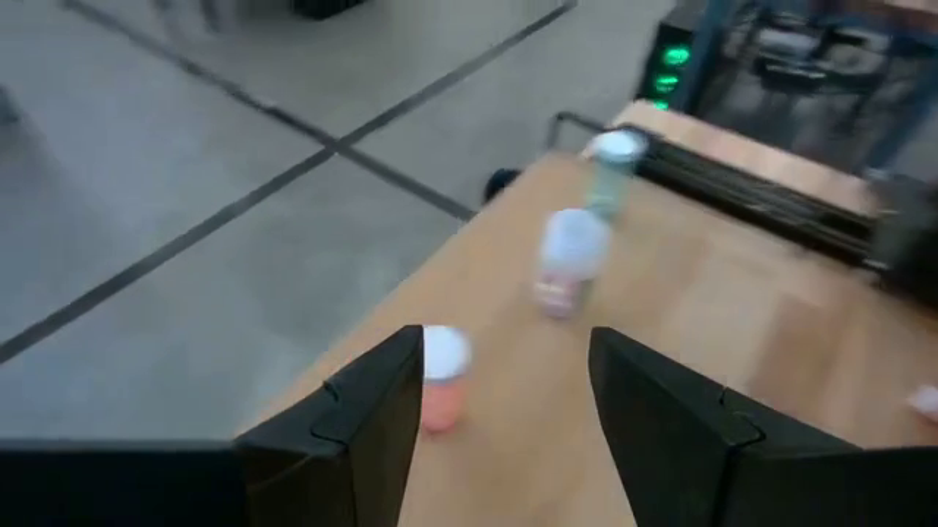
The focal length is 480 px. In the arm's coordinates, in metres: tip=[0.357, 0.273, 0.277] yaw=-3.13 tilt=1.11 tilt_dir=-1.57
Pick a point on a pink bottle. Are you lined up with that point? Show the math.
Pink bottle: pixel (447, 353)
Going straight down, the gripper lands at: (490, 525)
Gap right in the image ≈ -0.019 m
Gap up in the image ≈ 0.049 m
Image right, in the arm's axes = (cos(yaw), sin(yaw)) = (cos(-3.13), sin(-3.13)) = (-1.000, -0.012)
Image up, in the arm's axes = (-sin(yaw), cos(yaw)) = (0.012, -1.000)
Move = gap right × image right + gap up × image up = -0.019 × (-1.000, -0.012) + 0.049 × (0.012, -1.000) = (0.020, -0.049) m
Target = tip + move = (0.357, 0.273) + (0.020, -0.049) = (0.377, 0.224) m
Length of the move = √(0.020² + (-0.049)²) = 0.053 m
Lined up (within 0.02 m)? 0.053 ≥ 0.02, so no
